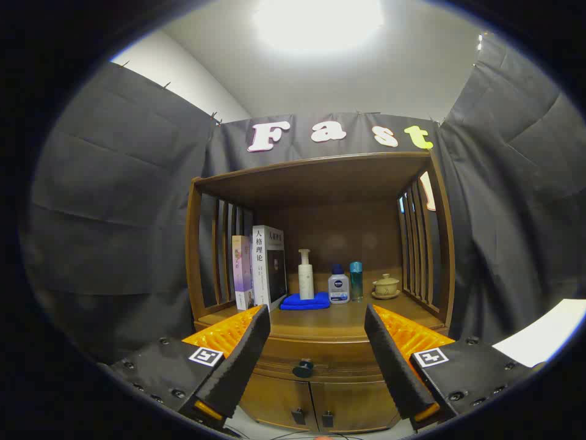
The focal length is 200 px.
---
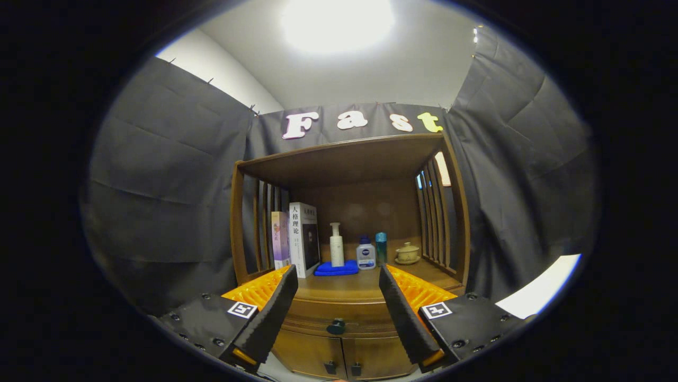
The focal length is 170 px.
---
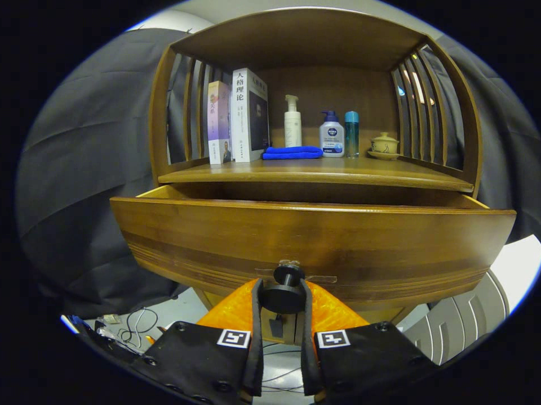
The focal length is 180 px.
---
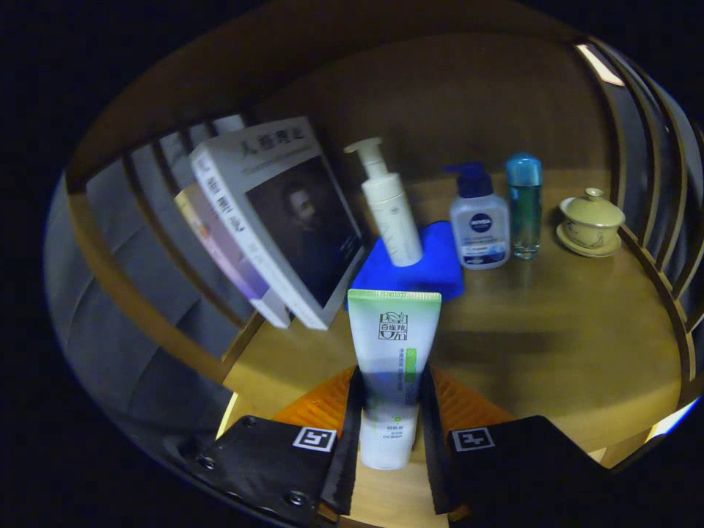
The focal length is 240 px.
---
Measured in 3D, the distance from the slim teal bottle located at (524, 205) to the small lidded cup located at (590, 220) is 0.084 m.
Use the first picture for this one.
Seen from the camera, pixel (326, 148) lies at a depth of 1.419 m.
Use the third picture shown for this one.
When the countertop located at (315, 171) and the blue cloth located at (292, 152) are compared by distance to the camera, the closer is the countertop.
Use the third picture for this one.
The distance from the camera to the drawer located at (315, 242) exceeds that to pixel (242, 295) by 0.025 m.
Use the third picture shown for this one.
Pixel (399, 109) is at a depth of 0.375 m.
